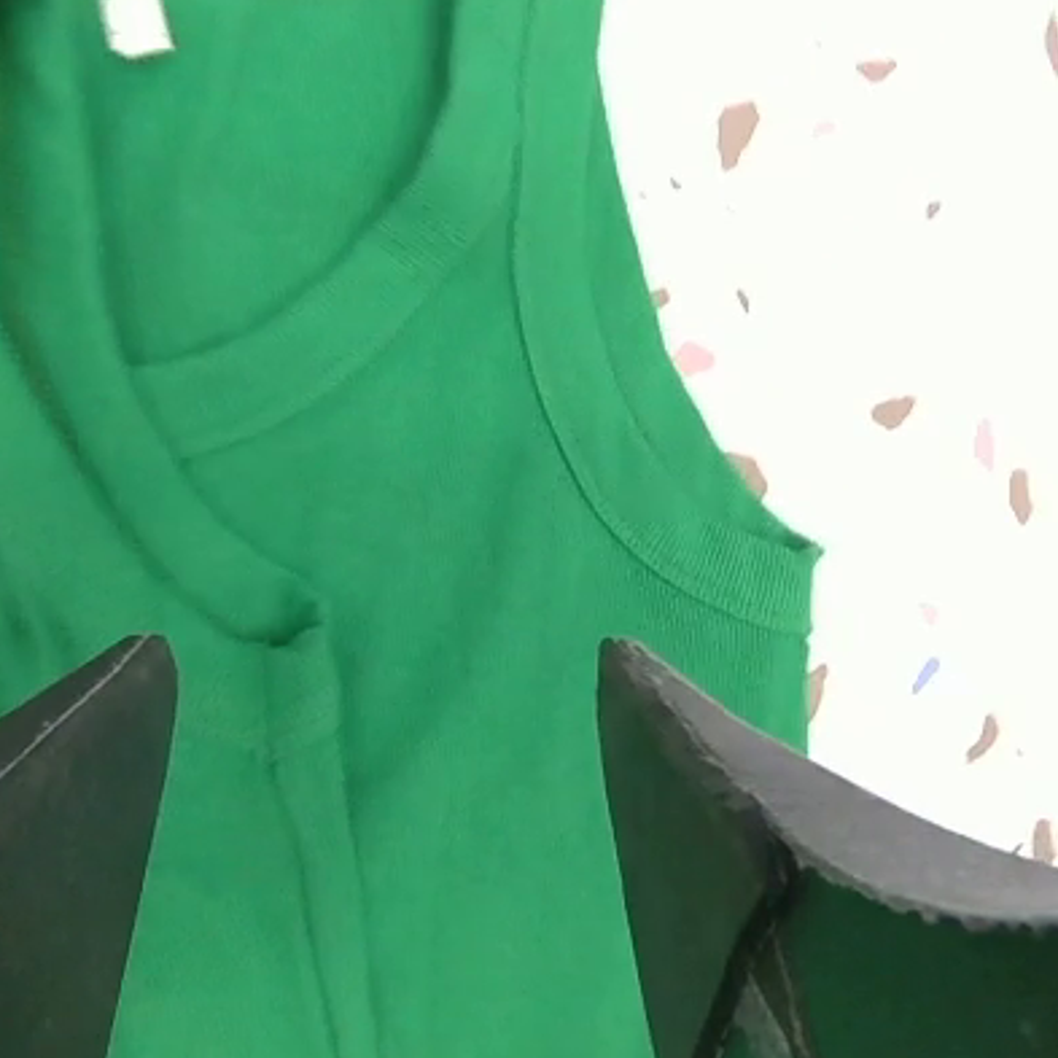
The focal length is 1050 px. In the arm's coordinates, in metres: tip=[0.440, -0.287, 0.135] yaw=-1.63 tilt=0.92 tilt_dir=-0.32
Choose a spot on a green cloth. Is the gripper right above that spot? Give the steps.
Green cloth: pixel (257, 356)
Where the gripper would land: (246, 605)
Offset right in the picture: about 0.001 m
Offset up in the picture: about 0.060 m
Picture right, in the arm's axes = (cos(yaw), sin(yaw)) = (cos(-1.63), sin(-1.63)) = (-0.059, -0.998)
Picture up, in the arm's axes = (-sin(yaw), cos(yaw)) = (0.998, -0.059)
Move = offset right * picture right + offset up * picture up = 0.001 * (-0.059, -0.998) + 0.060 * (0.998, -0.059) = (0.060, -0.005) m
Target = tip + move = (0.440, -0.287) + (0.060, -0.005) = (0.500, -0.292) m
Length of the move = sqrt(0.060^2 + (-0.005)^2) = 0.060 m
Lined up (within 0.02 m)? 0.060 >= 0.02, so no
